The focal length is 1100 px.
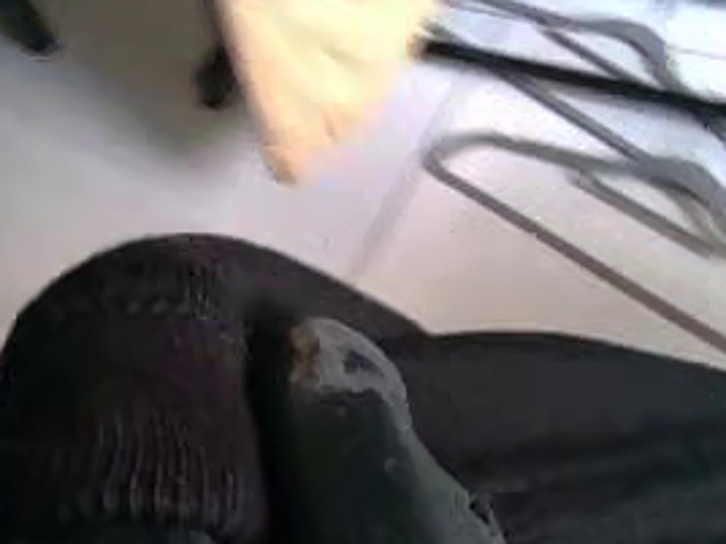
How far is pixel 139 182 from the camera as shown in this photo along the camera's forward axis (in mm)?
1038

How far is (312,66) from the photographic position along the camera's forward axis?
0.856 meters

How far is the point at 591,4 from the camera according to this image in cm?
106.1

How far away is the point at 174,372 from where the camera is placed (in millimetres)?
71

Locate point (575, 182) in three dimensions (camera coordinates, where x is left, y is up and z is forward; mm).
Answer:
(-177, 74, 978)

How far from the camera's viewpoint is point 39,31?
1.120 m

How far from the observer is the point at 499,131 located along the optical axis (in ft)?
3.324

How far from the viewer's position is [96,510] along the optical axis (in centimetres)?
6.6

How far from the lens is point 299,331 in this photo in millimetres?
81

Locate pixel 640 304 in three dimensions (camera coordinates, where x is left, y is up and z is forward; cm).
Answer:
(-21.8, -2.8, 91.6)

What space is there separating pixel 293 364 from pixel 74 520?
19mm

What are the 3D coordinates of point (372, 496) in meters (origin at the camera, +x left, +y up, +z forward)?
(-0.001, -0.014, 0.068)

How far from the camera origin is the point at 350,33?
0.874 meters

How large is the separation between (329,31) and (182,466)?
81.1 cm
